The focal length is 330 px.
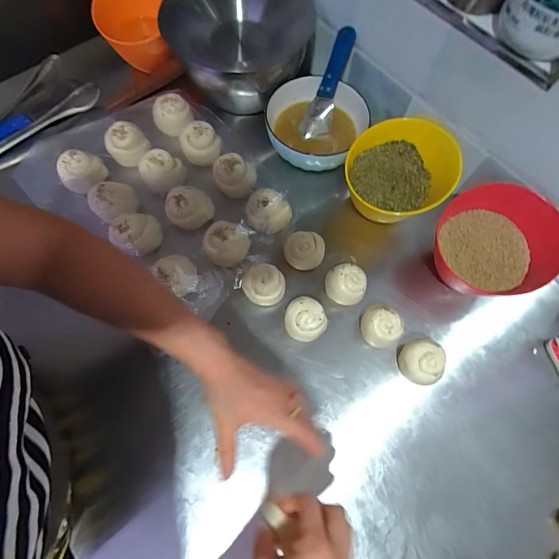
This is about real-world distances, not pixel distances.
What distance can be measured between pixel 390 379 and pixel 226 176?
0.414 m

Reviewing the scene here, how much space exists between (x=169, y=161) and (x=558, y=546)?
0.782 metres

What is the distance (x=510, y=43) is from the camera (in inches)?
16.71

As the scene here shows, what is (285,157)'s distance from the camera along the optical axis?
57.7 centimetres

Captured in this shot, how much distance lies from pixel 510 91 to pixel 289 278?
42.4cm

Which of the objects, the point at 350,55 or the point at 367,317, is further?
the point at 350,55

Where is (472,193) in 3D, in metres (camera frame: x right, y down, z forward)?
(0.288, -0.128, 0.494)

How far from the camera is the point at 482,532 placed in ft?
1.396

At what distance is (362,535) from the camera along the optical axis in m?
0.426

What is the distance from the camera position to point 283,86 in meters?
0.592

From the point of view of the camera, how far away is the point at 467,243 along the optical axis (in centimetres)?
50.5

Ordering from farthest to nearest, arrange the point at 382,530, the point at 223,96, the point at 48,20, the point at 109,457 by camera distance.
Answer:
the point at 48,20
the point at 223,96
the point at 109,457
the point at 382,530

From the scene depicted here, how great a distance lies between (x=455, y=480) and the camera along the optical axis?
0.448m

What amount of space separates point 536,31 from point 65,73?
0.768 m

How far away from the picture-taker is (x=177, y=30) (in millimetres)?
589

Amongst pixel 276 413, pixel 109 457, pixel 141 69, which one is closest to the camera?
pixel 276 413

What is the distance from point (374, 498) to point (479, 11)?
2.242 feet

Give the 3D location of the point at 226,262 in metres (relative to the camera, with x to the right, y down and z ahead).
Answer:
(-0.084, -0.026, 0.527)

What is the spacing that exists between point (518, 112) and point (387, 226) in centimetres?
24.7

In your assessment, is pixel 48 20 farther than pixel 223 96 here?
Yes

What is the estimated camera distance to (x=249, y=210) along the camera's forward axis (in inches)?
20.99

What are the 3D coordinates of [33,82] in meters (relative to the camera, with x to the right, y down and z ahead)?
(-0.471, -0.376, 0.633)

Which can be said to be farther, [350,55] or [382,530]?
[350,55]
